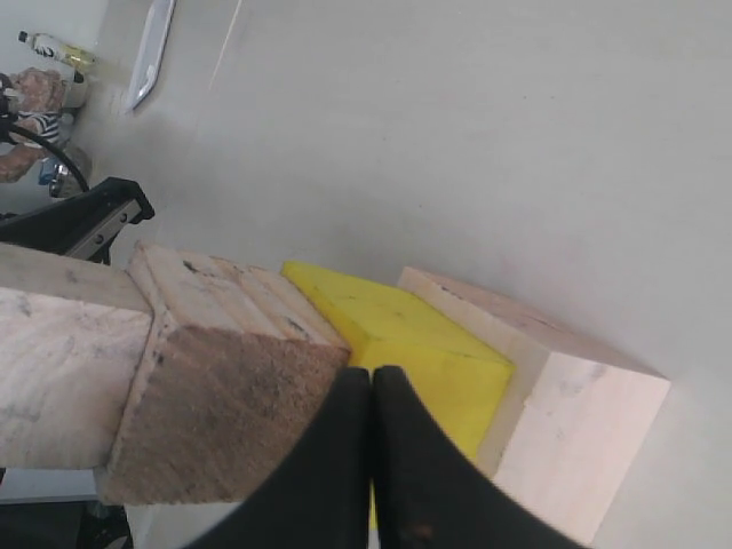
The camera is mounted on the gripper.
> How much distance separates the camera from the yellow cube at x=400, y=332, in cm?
around 16.3 centimeters
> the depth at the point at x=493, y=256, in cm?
around 30.3 centimeters
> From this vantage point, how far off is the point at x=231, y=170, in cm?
around 63.0 centimeters
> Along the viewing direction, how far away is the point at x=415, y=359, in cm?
around 15.7 centimeters
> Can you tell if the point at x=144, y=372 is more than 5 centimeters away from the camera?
yes
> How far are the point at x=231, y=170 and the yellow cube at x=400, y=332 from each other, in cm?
around 50.6 centimeters
